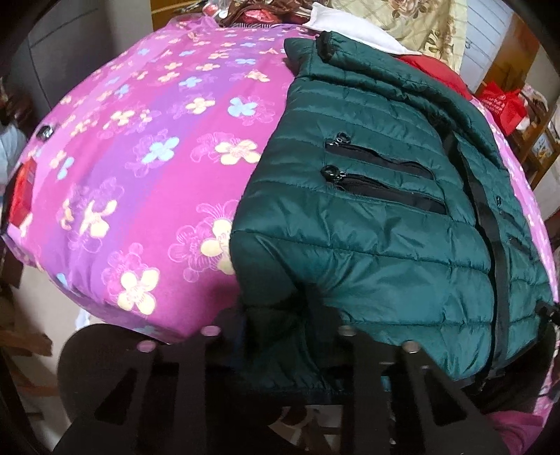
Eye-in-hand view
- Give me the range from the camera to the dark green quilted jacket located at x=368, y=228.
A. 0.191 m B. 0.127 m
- B. 0.127 m
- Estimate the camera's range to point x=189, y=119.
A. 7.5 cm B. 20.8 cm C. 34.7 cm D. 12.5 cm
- B. 20.8 cm
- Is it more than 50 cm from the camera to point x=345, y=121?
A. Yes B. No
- B. No
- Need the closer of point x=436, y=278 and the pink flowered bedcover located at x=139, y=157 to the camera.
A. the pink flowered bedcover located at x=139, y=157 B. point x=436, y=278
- B. point x=436, y=278
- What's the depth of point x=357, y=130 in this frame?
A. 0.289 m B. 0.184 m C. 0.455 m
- B. 0.184 m
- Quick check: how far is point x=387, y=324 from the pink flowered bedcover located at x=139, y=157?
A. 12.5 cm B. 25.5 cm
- B. 25.5 cm
